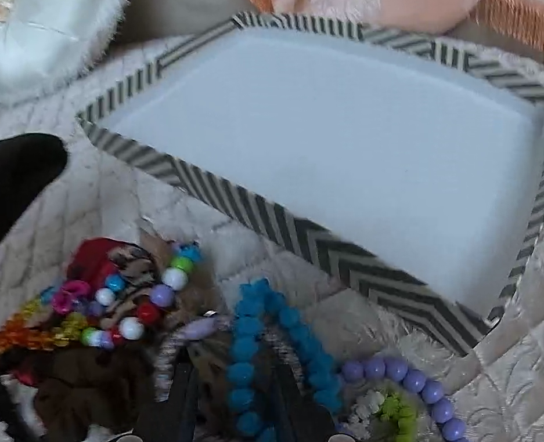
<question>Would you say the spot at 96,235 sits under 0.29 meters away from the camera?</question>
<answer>yes</answer>
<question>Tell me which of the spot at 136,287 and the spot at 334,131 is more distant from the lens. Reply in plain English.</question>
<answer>Of the two, the spot at 136,287 and the spot at 334,131, the farther is the spot at 334,131.</answer>
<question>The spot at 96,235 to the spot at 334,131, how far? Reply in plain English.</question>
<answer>Measured point to point, the spot at 96,235 and the spot at 334,131 are 0.176 meters apart.</answer>
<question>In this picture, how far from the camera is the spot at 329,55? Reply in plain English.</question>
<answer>The photo places the spot at 329,55 at a depth of 0.318 meters.</answer>
